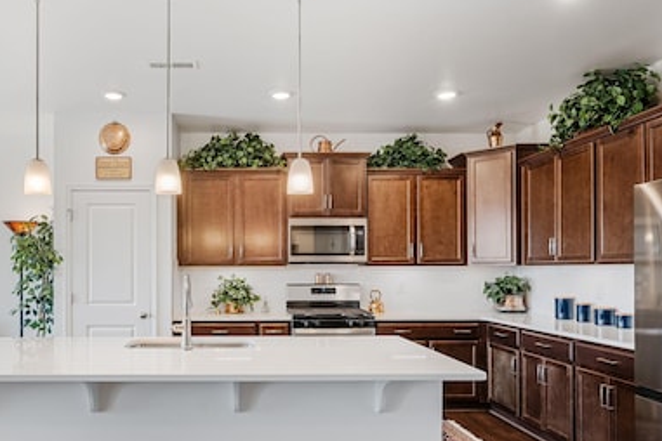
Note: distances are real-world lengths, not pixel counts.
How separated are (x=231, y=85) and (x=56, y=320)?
2532 millimetres

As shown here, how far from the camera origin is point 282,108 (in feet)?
16.2

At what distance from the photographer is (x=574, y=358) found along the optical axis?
4.07m

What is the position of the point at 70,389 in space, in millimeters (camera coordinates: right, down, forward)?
(-1229, 798, 2526)

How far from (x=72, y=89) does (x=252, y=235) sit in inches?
79.4

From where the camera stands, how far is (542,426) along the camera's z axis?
4.43 meters

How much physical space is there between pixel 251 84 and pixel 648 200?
2637mm

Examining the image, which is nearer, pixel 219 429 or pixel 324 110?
pixel 219 429

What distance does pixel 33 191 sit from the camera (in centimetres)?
285

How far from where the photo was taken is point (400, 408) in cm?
273

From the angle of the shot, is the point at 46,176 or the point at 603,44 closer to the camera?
the point at 46,176

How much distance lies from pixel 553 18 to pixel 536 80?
1.19m

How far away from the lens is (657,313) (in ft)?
10.1

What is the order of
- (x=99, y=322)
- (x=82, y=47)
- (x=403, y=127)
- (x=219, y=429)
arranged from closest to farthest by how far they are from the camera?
1. (x=219, y=429)
2. (x=82, y=47)
3. (x=99, y=322)
4. (x=403, y=127)

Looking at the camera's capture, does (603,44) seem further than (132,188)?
No

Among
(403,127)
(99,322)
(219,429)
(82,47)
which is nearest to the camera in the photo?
(219,429)

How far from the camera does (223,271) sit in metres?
5.58

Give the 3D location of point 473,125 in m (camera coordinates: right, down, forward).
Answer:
(1.36, -0.91, 5.91)

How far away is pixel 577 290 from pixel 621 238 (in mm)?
1148

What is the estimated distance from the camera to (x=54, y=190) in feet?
15.8

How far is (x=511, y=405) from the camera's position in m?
4.92

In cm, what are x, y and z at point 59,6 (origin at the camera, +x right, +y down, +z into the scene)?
(-142, -112, 291)

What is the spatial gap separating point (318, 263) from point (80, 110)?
8.30ft
